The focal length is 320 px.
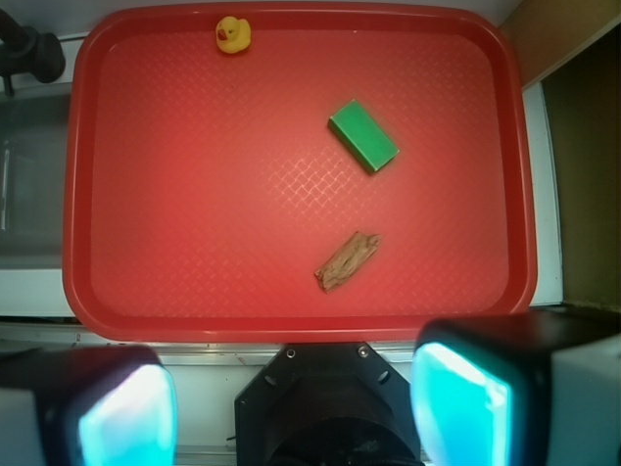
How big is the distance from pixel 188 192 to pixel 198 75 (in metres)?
0.117

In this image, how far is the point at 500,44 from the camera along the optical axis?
0.314 metres

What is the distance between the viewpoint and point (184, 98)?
12.05 inches

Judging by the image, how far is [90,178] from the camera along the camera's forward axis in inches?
11.49

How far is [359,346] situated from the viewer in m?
0.283

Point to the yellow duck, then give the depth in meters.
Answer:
[232, 34], 0.301 meters

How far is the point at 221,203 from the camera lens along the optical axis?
0.300 metres

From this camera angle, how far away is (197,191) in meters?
0.300

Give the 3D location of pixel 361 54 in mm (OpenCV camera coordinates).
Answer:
(52, -179, 321)

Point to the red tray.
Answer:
(84, 194)

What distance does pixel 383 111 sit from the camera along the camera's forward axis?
0.317 m

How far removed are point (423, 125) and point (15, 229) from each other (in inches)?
16.88

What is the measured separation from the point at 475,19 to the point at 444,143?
0.435 ft

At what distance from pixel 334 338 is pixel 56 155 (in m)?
0.332

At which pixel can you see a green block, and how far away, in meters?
[364,137], 0.302 meters

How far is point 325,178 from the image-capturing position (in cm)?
30.8

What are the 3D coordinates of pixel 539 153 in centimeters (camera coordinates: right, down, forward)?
(24.1, -8.4, 33.5)
